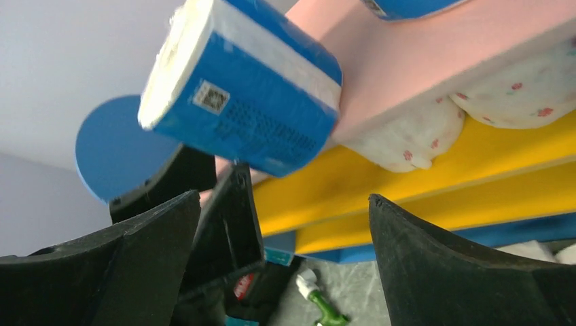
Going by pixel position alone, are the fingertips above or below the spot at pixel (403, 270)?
In the camera image, the fingertips are above the spot at pixel (403, 270).
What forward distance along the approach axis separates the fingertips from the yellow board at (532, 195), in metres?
0.097 m.
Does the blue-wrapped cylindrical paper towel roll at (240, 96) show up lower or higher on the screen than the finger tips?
In the photo, the blue-wrapped cylindrical paper towel roll at (240, 96) appears higher than the finger tips.
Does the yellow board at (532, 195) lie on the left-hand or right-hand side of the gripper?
My answer: right.
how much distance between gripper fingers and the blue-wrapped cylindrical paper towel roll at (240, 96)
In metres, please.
0.060 m, roughly.
